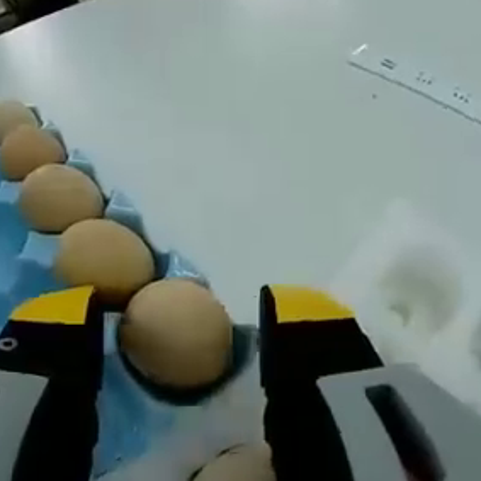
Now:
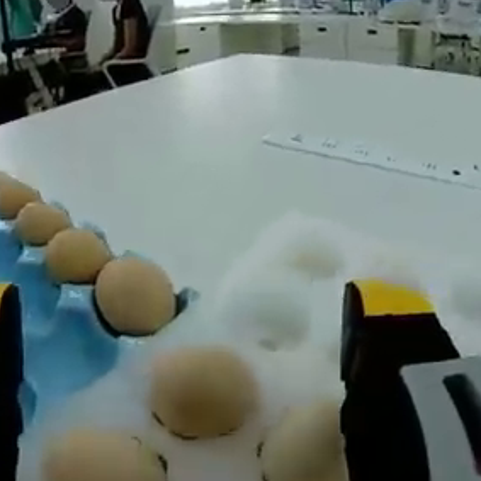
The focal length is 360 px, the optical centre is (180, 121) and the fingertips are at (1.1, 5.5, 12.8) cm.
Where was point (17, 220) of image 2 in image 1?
[25, 186]
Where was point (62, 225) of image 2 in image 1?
[82, 205]
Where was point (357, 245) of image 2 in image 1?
[474, 273]
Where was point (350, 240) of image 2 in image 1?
[467, 264]
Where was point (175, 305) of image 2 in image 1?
[233, 348]
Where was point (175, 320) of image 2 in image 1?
[233, 380]
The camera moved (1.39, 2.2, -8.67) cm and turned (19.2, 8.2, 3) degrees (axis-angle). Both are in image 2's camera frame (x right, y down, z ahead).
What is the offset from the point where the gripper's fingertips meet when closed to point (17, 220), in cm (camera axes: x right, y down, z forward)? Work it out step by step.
Same point in image 1: (25, 186)
Lens distortion: significant, but it mostly cancels in the depth
With the camera's turn undone = (25, 186) rotated by (-19.2, -8.2, -3) degrees = (-61, 349)
Shift in y = 349 - 220 = 129 px
Pixels from centre = 349 - 121 = 228 px
Depth = (focal length * move down - pixels from centre * move ahead) / shift = (360 * 2.2 - 228 * (-8.67)) / 129 = (792 - (-1976.76)) / 129 = 2768.76 / 129 = 21.5 cm
Right of the camera: about -10.8 cm
Down from the camera: about 6.6 cm
Offset = (right, down, depth) - fingertips = (-10.8, 6.6, 21.5) - (1.1, 5.5, 12.8) = (-11.9, 1.1, 8.7) cm
Between the fingers? no
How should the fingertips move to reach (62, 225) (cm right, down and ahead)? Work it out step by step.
Same point in image 1: (82, 205)
Lens distortion: significant, but it mostly cancels in the depth
With the camera's turn undone = (82, 205) rotated by (-19.2, -8.2, -3) degrees = (12, 367)
Shift in y = 367 - 225 = 142 px
Pixels from centre = 367 - 121 = 246 px
Depth = (focal length * move down - pixels from centre * move ahead) / shift = (360 * 2.2 - 246 * (-8.67)) / 142 = (792 - (-2132.82)) / 142 = 2924.82 / 142 = 20.6 cm
Right of the camera: about -7.3 cm
Down from the camera: about 6.4 cm
Offset = (right, down, depth) - fingertips = (-7.3, 6.4, 20.6) - (1.1, 5.5, 12.8) = (-8.4, 0.9, 7.8) cm
Between the fingers? no
